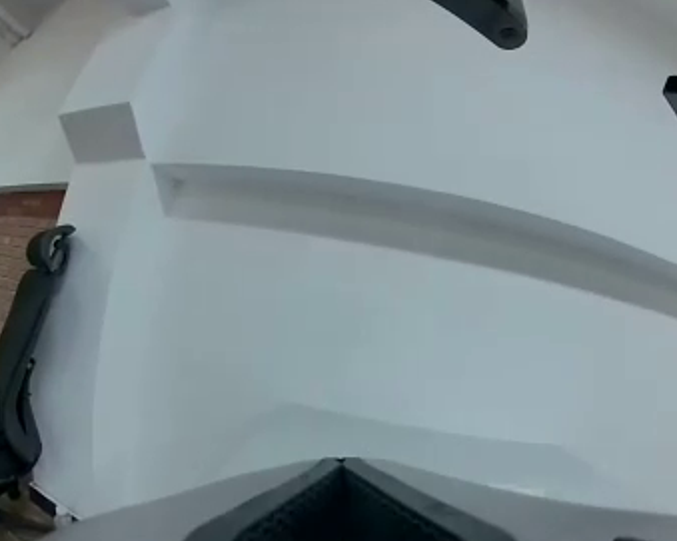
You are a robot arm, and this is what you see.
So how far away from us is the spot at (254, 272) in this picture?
1082 millimeters or so.
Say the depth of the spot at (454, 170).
The spot at (454, 170) sits about 913 millimeters away.
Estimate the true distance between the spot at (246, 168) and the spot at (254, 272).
They're about 365 millimeters apart.
